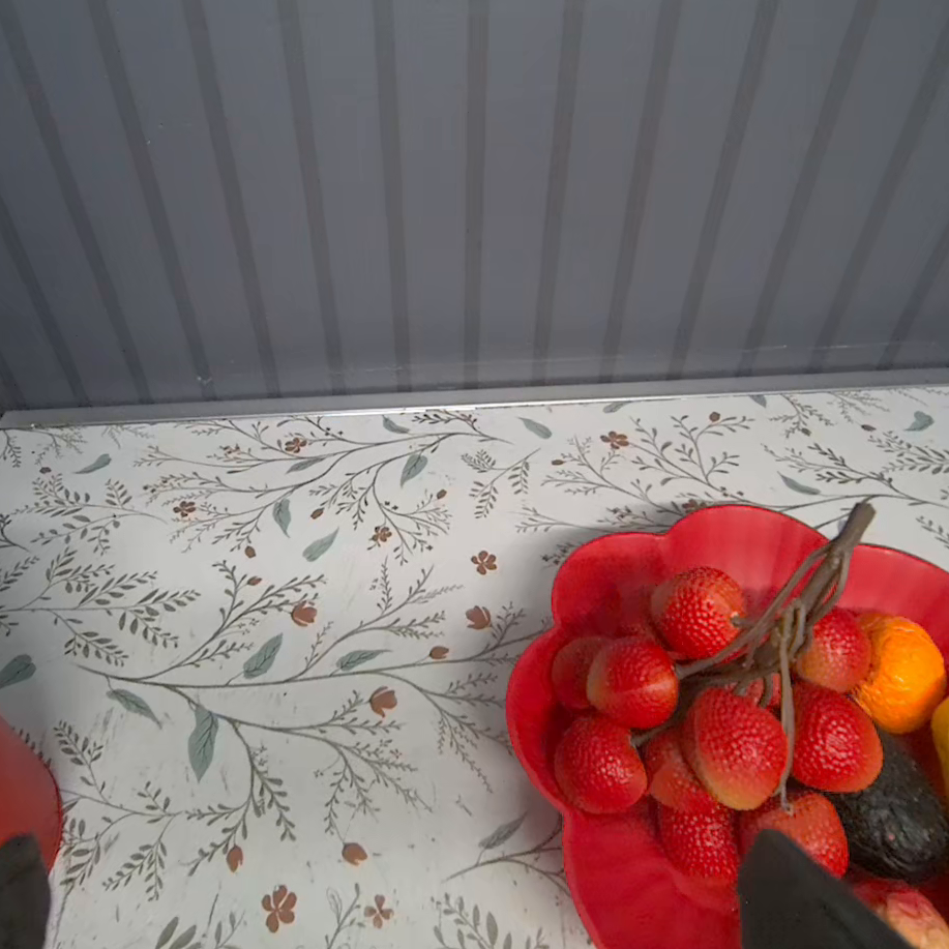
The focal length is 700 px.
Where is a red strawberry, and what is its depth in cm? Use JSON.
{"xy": [600, 772], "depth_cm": 28.9}
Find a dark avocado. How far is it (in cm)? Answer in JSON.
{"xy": [897, 828], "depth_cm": 27.8}
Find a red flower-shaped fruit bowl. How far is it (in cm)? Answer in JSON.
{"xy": [662, 927], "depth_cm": 28.5}
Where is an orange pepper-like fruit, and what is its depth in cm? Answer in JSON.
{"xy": [897, 694], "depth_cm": 31.7}
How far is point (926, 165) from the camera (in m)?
0.469
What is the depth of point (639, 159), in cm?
47.0
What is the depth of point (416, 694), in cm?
38.3
